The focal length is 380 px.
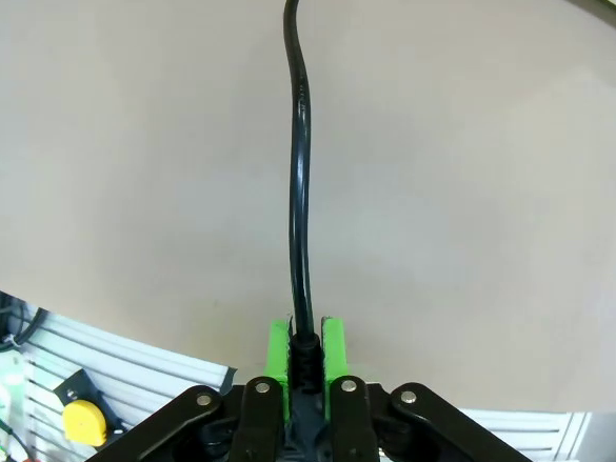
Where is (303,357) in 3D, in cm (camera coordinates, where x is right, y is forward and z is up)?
(-0.1, 12.8, -4.4)

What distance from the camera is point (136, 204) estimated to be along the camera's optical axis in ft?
0.902

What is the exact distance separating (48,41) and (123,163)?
6.76 inches

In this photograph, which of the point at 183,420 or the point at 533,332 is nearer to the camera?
the point at 183,420

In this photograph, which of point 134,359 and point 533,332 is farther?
point 134,359

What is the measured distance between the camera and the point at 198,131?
0.277m

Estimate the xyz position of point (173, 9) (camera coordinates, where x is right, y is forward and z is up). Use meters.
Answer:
(-0.116, 0.280, 0.194)

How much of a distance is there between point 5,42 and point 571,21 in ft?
1.951

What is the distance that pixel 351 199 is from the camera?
276 mm

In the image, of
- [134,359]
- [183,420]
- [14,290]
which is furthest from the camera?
[134,359]

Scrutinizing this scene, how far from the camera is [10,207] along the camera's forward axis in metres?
0.274

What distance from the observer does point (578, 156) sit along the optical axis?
0.278 m

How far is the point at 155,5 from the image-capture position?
11.05 inches

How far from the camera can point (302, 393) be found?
0.412 ft

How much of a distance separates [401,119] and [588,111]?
195 millimetres

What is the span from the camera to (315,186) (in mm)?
276

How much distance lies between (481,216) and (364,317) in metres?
0.119

